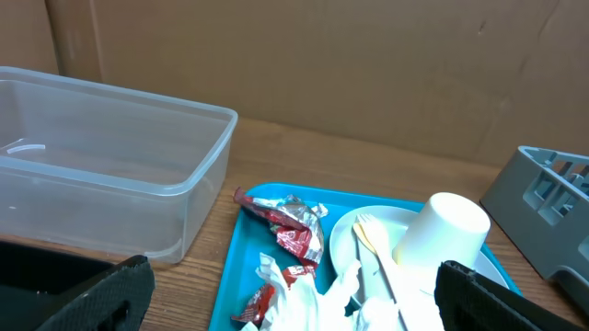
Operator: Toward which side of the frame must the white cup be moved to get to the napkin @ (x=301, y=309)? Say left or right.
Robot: left
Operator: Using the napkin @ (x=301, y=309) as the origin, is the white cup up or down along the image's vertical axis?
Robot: up
